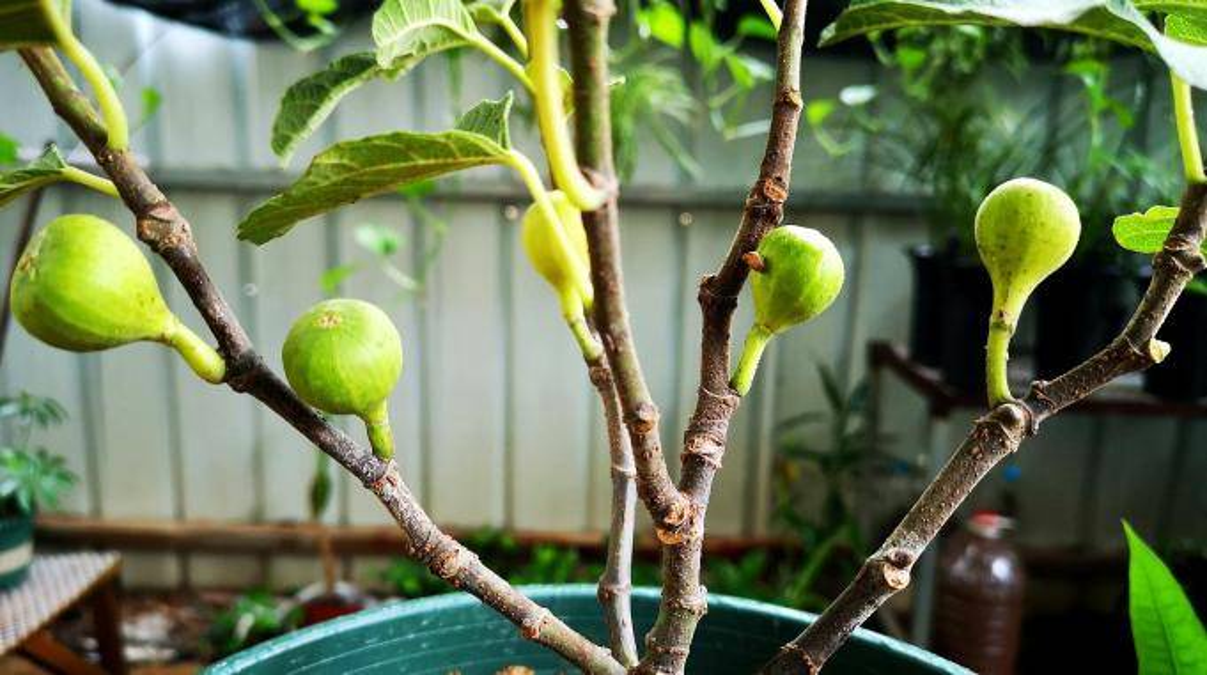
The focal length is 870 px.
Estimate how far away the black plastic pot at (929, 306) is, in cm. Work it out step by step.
Edge pixels: (926, 246), (928, 366)
Actual size ~ 20.9 cm
Size in pixels = sqrt((928 - 926)**2 + (366 - 246)**2) = 120 px
Depth = focal length * actual size / size in pixels = 870 * 20.9 / 120 = 151.5 cm
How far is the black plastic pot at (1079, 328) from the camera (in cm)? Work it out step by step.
Edge pixels: (1067, 264), (1067, 370)
Actual size ~ 16.3 cm
Size in pixels = 370 - 264 = 106 px
Depth = focal length * actual size / size in pixels = 870 * 16.3 / 106 = 133.8 cm
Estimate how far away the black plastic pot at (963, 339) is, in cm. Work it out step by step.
Edge pixels: (971, 261), (960, 394)
Actual size ~ 20.5 cm
Size in pixels = sqrt((971 - 960)**2 + (394 - 261)**2) = 133 px
Depth = focal length * actual size / size in pixels = 870 * 20.5 / 133 = 134.1 cm
